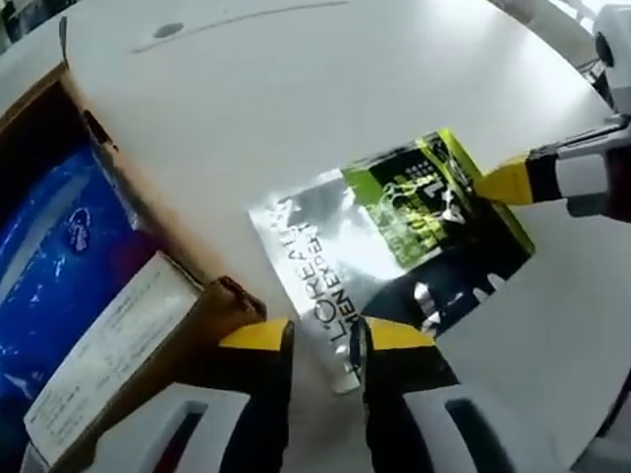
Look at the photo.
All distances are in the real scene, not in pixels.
<question>how far between pixel (559, 237) and pixel (253, 6)</question>
<answer>426 mm</answer>
<question>how far between pixel (298, 437) and pixel (343, 436)</question>
<answer>22 mm</answer>
<question>how far between pixel (339, 409) and pixel (158, 191)</question>
<answer>165 mm</answer>
<question>What depth does the camera see pixel (158, 191) at?</question>
<answer>163 mm</answer>
